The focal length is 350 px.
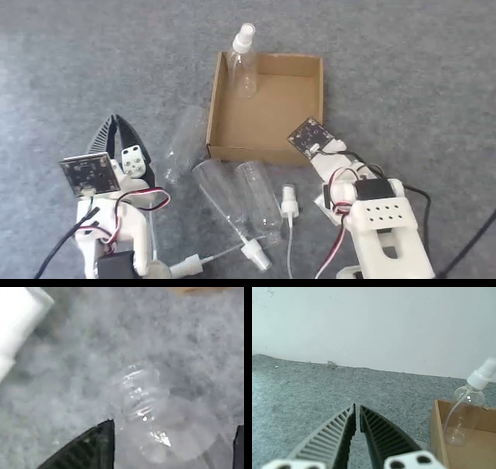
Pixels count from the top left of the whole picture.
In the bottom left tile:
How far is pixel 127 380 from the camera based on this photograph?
150 millimetres

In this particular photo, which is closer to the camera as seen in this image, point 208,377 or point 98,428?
point 98,428

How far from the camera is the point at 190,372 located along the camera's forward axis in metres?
0.151

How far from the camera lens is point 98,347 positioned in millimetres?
147

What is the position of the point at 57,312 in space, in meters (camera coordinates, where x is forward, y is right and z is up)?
(0.144, -0.025, 0.026)

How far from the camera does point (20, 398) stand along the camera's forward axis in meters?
0.148

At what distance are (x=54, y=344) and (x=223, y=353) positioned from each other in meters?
0.071

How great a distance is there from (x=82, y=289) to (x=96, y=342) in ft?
0.070

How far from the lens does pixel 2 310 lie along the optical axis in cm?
12.4

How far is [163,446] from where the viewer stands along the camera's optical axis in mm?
146

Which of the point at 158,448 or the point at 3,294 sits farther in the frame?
the point at 158,448

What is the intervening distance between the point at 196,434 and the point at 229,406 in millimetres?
20

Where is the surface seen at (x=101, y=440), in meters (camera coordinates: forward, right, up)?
(0.118, -0.007, -0.021)

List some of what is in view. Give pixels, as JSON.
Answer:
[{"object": "clear bottle", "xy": [159, 446]}]

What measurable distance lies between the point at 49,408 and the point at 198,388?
63mm

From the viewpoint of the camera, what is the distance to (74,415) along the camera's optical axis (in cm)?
15.0

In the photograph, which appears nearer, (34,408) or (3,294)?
(3,294)

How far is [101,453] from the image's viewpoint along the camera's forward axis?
0.114 meters
